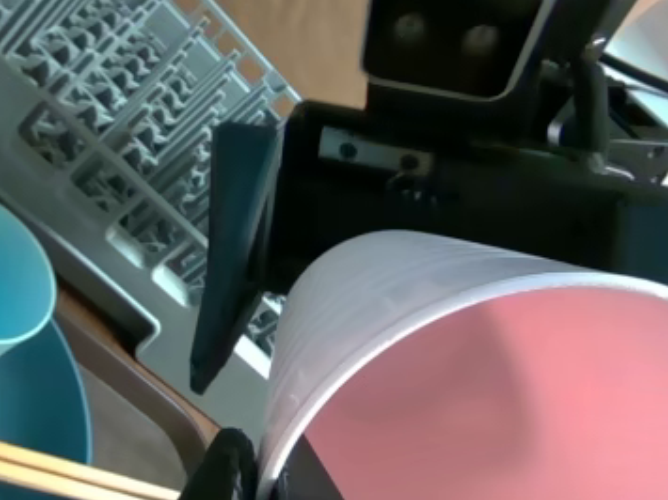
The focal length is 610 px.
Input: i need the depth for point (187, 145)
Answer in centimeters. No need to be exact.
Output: 60 cm.
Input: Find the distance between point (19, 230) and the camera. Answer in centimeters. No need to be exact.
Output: 26 cm, roughly.
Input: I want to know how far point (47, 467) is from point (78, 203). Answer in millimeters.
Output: approx 165 mm
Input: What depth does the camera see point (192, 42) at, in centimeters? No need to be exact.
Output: 72 cm from the camera.
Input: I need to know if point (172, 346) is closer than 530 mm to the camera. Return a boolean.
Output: True
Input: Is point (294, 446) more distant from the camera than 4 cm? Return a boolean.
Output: True
